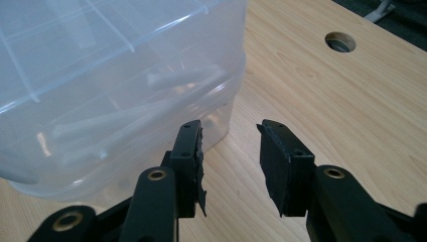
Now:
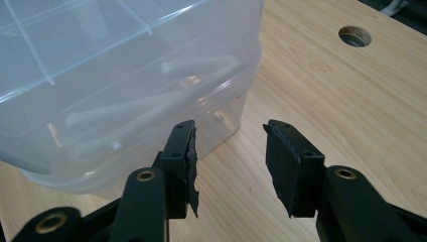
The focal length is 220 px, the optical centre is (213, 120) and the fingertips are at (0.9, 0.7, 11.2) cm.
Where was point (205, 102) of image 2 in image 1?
[192, 110]
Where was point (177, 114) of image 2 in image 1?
[164, 122]
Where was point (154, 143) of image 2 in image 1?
[142, 151]
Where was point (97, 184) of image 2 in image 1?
[85, 191]
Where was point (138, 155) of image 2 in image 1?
[127, 163]
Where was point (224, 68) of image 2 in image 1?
[209, 77]
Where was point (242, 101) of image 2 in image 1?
[229, 107]
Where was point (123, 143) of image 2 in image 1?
[110, 152]
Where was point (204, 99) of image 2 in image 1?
[191, 107]
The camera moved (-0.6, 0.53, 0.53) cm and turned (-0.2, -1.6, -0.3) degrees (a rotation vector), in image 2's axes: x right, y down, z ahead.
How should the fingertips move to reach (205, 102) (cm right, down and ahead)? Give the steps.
In image 1: (192, 110)
Lens distortion: small
Corrected for the turn = (192, 110) rotated by (0.2, 1.6, 0.3) degrees = (198, 109)
Shift in x = 198 - 205 = -7 px, too small to triangulate
Depth by eye: about 16.1 cm
Right of the camera = (x - centre x) * depth / focal length = (205 - 213) * 16.1 / 220 = -0.6 cm
Down from the camera = (y - centre y) * depth / focal length = (102 - 120) * 16.1 / 220 = -1.3 cm
Offset = (right, down, depth) - fingertips = (-0.6, -1.3, 16.1) - (0.9, 0.7, 11.2) = (-1.5, -2.0, 4.9) cm
Between the fingers? no
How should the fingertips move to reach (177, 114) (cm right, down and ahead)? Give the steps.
In image 1: (164, 122)
Lens distortion: small
Corrected for the turn = (164, 122) rotated by (0.2, 1.6, 0.3) degrees = (170, 121)
Shift in x = 170 - 177 = -7 px, too small to triangulate
Depth by eye: about 15.0 cm
Right of the camera = (x - centre x) * depth / focal length = (177 - 213) * 15.0 / 220 = -2.5 cm
Down from the camera = (y - centre y) * depth / focal length = (114 - 120) * 15.0 / 220 = -0.4 cm
Offset = (right, down, depth) - fingertips = (-2.5, -0.4, 15.0) - (0.9, 0.7, 11.2) = (-3.4, -1.1, 3.8) cm
Between the fingers? no
